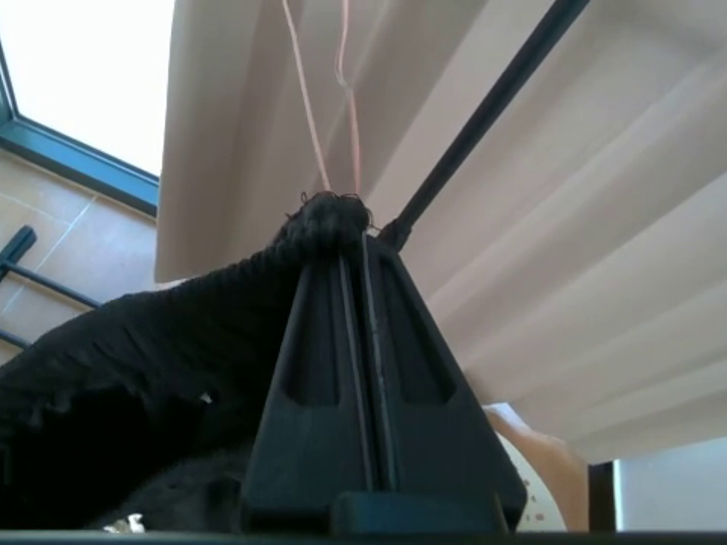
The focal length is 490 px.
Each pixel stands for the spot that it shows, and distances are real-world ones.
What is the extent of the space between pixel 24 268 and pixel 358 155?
0.895m

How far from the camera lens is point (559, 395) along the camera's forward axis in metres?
1.340

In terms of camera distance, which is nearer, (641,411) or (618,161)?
(618,161)

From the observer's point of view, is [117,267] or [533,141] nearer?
[533,141]

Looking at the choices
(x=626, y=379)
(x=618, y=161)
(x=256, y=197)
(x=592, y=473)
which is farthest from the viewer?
(x=592, y=473)

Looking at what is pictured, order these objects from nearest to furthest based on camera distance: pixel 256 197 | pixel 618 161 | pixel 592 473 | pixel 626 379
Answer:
pixel 618 161
pixel 256 197
pixel 626 379
pixel 592 473

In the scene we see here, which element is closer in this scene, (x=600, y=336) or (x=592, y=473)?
(x=600, y=336)

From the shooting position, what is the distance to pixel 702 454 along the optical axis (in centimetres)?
127.2

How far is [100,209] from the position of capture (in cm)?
131.1

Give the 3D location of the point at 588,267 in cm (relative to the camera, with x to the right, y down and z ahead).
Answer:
(40.5, -0.9, 92.1)

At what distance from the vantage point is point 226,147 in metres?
0.939

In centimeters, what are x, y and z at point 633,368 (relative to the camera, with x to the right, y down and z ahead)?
(62.5, 22.4, 118.8)

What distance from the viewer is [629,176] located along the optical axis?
2.501 feet

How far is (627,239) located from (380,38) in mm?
521

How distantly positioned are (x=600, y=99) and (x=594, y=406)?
0.932 m

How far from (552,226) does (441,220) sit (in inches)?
7.77

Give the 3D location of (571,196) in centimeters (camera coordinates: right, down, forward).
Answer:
(33.1, -12.2, 81.2)

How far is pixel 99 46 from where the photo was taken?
115.1cm

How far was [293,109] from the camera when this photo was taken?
799mm

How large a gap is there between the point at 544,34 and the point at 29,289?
1236mm

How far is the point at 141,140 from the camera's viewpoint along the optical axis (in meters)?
1.358

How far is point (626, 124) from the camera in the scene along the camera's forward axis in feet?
2.283

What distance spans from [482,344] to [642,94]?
0.678m
